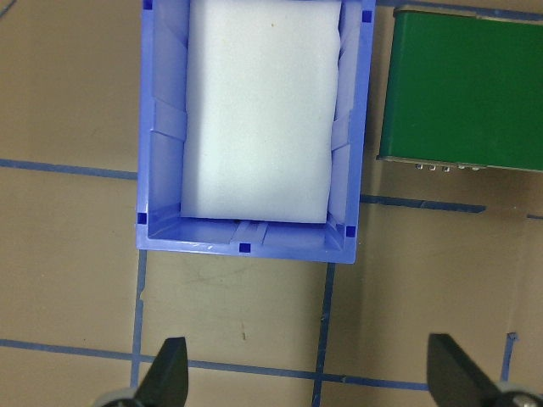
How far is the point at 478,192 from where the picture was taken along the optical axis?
0.48 meters

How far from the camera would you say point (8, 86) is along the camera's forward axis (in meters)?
0.48

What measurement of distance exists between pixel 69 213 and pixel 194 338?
22.6 centimetres

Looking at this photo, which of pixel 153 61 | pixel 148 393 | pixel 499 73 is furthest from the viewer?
pixel 499 73

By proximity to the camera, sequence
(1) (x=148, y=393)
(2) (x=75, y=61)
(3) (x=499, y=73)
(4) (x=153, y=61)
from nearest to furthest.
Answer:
(1) (x=148, y=393) < (4) (x=153, y=61) < (3) (x=499, y=73) < (2) (x=75, y=61)

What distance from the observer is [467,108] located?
406 mm

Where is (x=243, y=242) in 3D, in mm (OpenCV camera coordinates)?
(-29, 35, 358)

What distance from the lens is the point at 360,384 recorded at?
508mm

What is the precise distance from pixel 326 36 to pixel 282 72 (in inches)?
2.43

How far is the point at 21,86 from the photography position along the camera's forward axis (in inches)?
19.05

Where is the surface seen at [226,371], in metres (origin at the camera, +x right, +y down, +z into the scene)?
(-0.063, 0.219, 0.512)

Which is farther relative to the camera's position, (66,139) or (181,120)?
(66,139)

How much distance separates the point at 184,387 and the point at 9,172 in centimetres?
47.9

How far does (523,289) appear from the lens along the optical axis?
0.49m

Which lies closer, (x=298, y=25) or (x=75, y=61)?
(x=298, y=25)

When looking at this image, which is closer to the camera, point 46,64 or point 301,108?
point 301,108

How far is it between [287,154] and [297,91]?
73mm

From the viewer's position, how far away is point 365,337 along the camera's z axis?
0.50m

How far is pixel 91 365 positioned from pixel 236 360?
19.2 cm

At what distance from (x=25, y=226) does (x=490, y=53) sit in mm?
579

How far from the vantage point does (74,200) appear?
1.624ft

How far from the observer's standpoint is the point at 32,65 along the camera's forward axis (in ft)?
1.58

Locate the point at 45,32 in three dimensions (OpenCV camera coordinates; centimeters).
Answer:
(-28.0, -20.9, 47.7)
